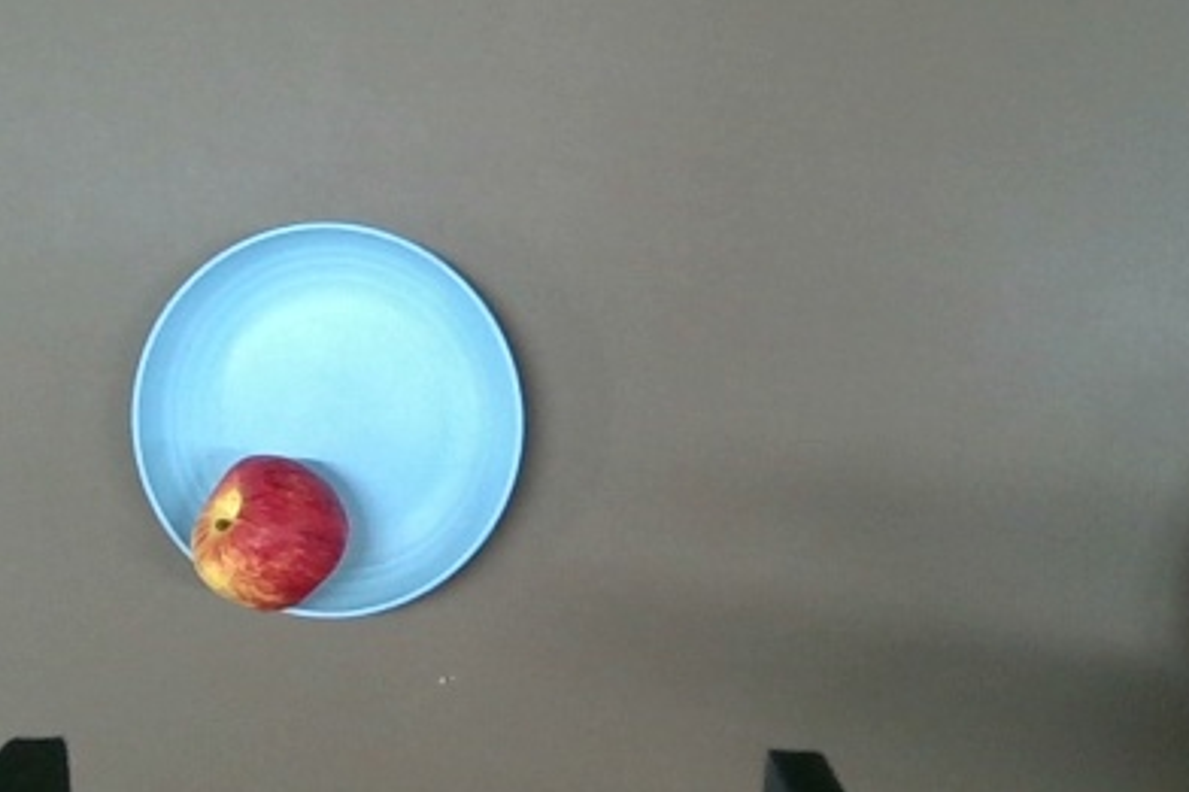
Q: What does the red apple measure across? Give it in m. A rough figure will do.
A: About 0.07 meters
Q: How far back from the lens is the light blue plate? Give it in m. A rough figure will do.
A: About 0.61 meters
